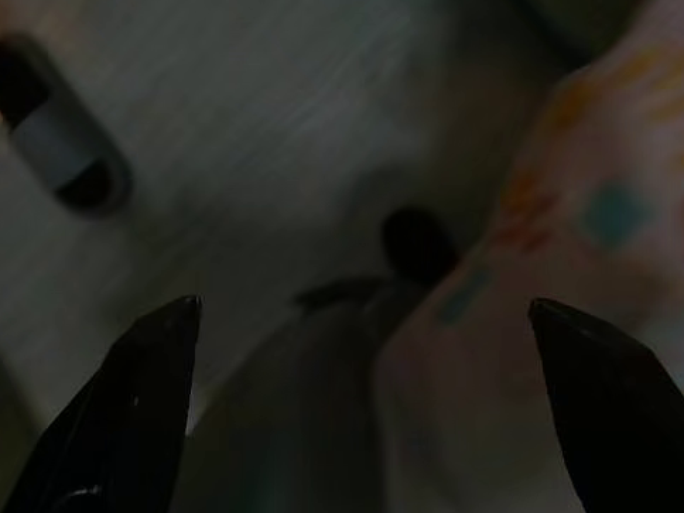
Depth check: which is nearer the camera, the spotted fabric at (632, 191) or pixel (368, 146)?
spotted fabric at (632, 191)
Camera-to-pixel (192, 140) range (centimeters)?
61.7
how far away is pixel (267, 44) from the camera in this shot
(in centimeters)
59.9
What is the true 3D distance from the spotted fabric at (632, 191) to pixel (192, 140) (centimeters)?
54.6
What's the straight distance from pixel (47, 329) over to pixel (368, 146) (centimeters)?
42.7
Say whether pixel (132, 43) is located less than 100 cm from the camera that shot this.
yes
